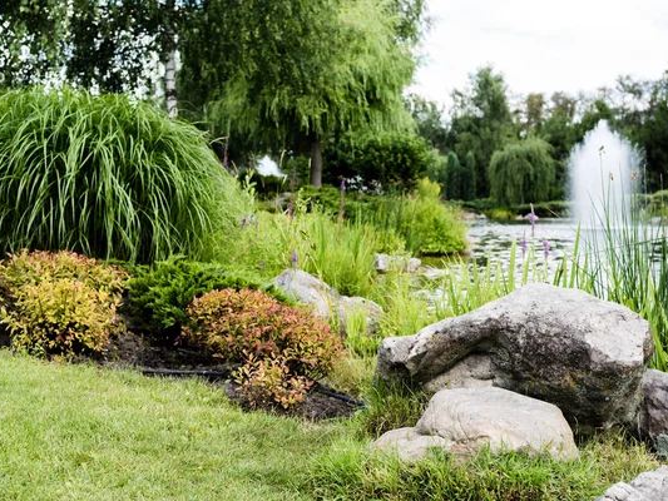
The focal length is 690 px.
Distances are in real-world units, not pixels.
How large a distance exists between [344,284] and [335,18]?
761 cm

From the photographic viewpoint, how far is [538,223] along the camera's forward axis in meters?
23.9

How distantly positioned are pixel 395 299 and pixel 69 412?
9.49 ft

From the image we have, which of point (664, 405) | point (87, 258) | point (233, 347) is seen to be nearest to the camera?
point (664, 405)

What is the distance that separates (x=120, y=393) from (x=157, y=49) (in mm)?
9747

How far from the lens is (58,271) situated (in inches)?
208

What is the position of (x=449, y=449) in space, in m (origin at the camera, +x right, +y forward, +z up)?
(0.47, 2.81, -0.81)

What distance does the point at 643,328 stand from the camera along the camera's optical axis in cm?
323

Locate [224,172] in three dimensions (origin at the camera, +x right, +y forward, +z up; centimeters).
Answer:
(-107, 676, 77)

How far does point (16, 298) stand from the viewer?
208 inches

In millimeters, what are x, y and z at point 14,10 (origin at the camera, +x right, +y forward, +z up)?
(-4566, 9798, 3429)

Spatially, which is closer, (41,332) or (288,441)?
(288,441)

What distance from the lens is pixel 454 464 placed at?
2.75m

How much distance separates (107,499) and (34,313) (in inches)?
92.9

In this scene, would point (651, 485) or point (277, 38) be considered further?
point (277, 38)

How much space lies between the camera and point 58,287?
15.6 feet

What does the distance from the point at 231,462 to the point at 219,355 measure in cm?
158

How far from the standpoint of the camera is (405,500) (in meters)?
2.74

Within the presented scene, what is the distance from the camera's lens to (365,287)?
7.62 metres

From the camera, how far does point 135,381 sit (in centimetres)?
434

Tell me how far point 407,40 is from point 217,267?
16.4 meters

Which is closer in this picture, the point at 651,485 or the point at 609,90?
the point at 651,485

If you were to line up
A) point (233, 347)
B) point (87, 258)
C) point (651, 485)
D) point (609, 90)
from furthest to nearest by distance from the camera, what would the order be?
point (609, 90) → point (87, 258) → point (233, 347) → point (651, 485)
